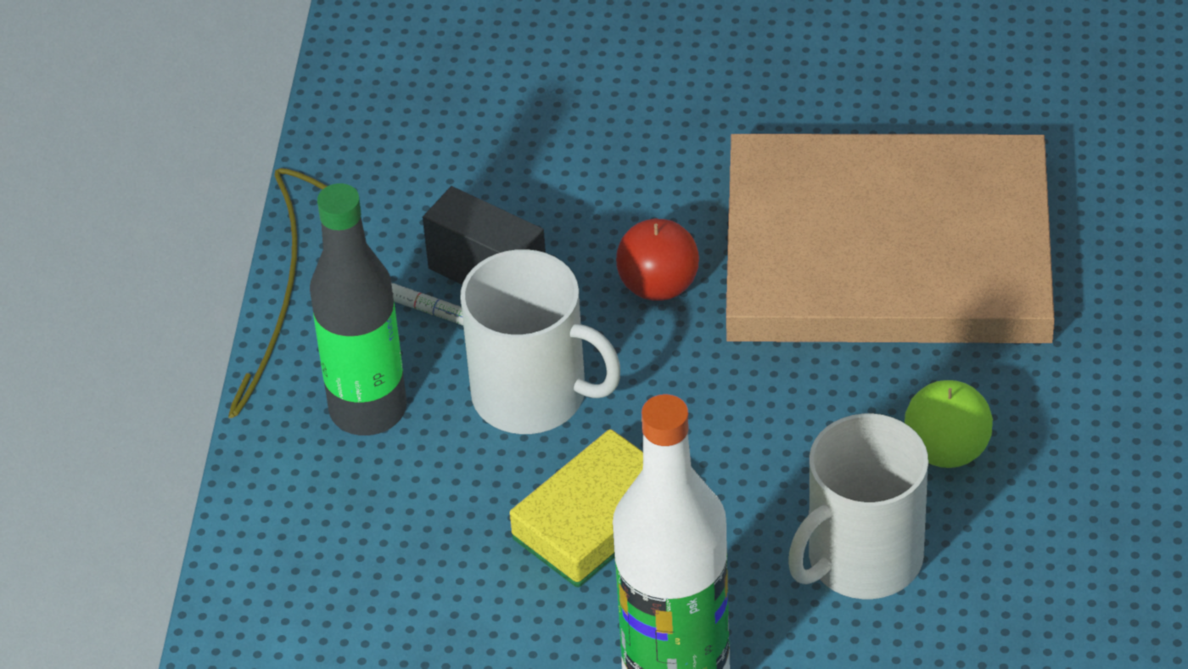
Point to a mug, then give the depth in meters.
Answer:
[853, 528], 2.516 meters

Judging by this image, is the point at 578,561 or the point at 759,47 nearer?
the point at 578,561

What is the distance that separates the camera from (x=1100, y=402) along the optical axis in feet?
8.811

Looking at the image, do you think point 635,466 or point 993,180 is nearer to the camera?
point 635,466

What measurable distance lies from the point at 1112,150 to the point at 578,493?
56.0 cm

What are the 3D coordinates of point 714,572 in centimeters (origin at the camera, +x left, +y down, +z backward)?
(-8.1, 16.0, -239.9)

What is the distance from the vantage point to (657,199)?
9.322ft

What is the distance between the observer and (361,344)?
2616mm

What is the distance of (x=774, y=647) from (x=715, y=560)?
182 mm

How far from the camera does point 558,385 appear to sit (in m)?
2.660

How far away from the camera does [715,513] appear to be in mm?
2379

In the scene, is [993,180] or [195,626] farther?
[993,180]

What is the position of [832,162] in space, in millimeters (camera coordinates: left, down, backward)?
(-189, -136, -2819)

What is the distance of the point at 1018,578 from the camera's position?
8.470 feet

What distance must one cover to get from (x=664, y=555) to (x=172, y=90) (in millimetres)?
1845

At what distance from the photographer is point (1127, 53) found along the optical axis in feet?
9.600

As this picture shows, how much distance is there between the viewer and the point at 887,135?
9.304 ft

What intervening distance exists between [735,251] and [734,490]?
214mm
